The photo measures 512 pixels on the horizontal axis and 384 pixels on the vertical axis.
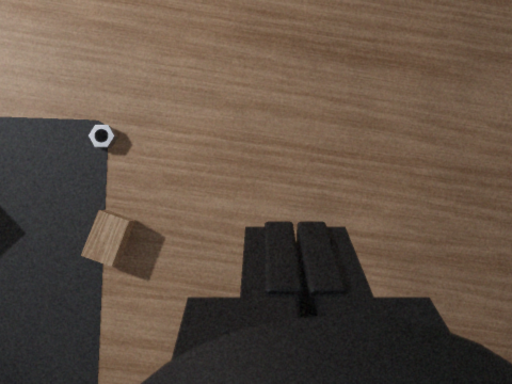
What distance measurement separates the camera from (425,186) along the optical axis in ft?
1.132

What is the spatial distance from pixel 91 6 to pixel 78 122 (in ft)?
0.354

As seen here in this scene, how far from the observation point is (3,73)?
0.337 metres

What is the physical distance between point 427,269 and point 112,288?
0.949ft

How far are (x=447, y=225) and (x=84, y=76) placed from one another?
0.364m

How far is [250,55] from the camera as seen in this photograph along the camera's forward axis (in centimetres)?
34.5

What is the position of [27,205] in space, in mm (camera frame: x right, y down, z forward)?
(-205, 12, 333)

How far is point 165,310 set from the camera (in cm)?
33.3

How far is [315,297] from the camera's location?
0.268 ft

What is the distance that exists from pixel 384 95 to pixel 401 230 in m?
0.128

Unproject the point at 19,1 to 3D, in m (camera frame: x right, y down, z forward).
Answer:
(-0.216, -0.174, 0.340)

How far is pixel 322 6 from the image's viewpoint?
349 millimetres

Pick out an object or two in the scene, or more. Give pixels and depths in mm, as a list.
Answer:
- nut (96, 133): 331 mm
- block (108, 238): 314 mm

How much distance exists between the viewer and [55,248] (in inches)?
13.06

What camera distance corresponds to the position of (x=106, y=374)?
329 millimetres
